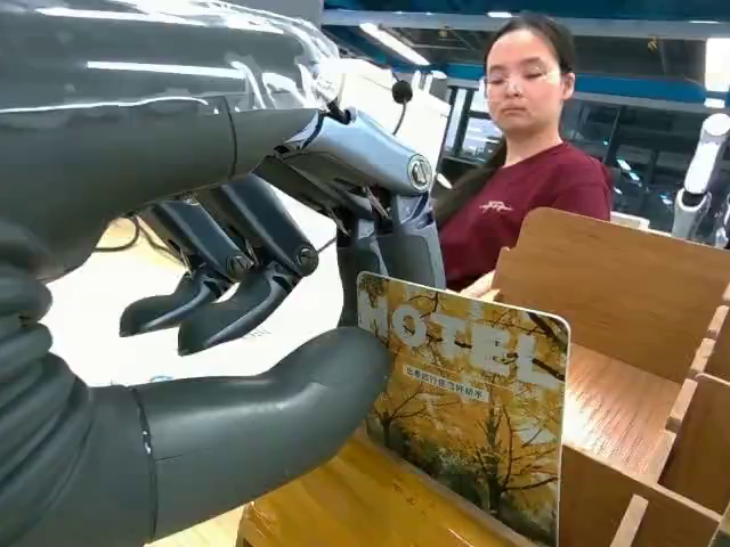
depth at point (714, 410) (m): 0.14
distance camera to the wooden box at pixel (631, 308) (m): 0.22
